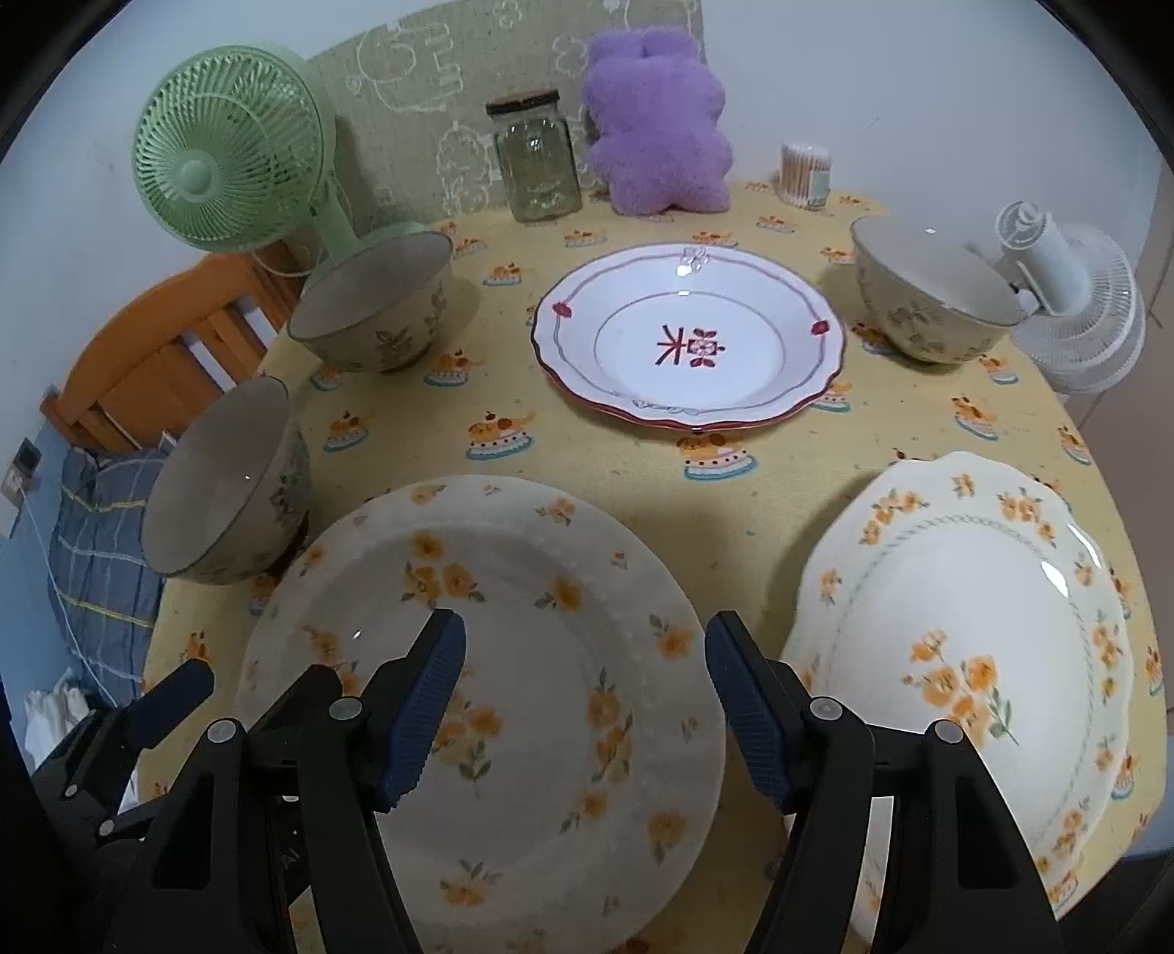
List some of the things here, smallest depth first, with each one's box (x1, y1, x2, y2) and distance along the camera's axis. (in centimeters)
1. white floral plate: [237, 476, 725, 954]; 14.0 cm
2. floral ceramic bowl: [142, 376, 310, 584]; 22.0 cm
3. white floral plate: [532, 244, 845, 429]; 25.9 cm
4. floral ceramic bowl: [288, 231, 453, 371]; 28.4 cm
5. glass jar: [486, 90, 582, 222]; 31.4 cm
6. cotton swab container: [779, 143, 831, 211]; 32.8 cm

